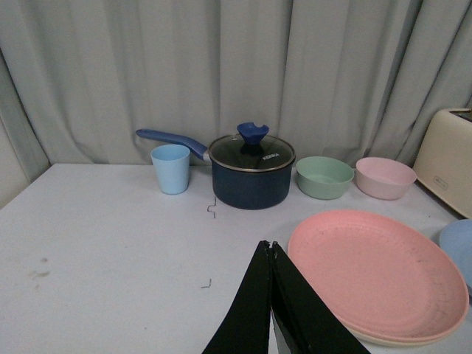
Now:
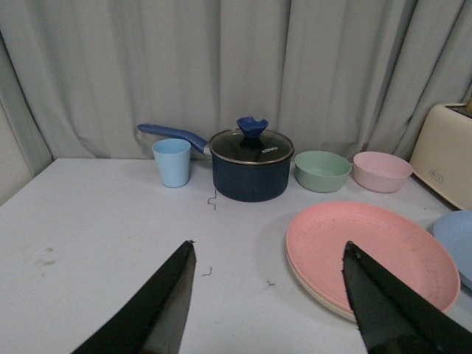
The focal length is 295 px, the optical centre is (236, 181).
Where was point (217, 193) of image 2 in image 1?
[216, 200]
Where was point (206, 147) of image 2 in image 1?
[206, 153]
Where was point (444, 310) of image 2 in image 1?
[453, 327]
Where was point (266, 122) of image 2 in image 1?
[267, 128]
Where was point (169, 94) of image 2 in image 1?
[168, 99]
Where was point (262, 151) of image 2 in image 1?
[263, 158]
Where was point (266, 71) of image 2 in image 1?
[267, 76]
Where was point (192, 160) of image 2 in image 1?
[191, 166]
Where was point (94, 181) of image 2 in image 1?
[91, 188]
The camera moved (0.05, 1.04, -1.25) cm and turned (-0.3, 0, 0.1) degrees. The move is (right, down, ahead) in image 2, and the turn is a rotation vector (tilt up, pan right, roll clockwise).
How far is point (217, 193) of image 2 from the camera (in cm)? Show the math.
Match in image 1: (216, 200)
Lens distortion: small
Without the rotation = (216, 200) rotated by (0.3, 0, -0.1) degrees = (216, 198)
Parallax in y = 198 − 193 = 5 px, too small to triangulate
Depth by eye ≈ 59.9 cm
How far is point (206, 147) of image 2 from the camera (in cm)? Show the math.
Match in image 1: (206, 153)
Lens distortion: small
Without the rotation = (206, 153) rotated by (0.3, 0, -0.1) degrees = (206, 151)
Parallax in y = 151 − 147 = 4 px, too small to triangulate
Depth by eye ≈ 61.3 cm
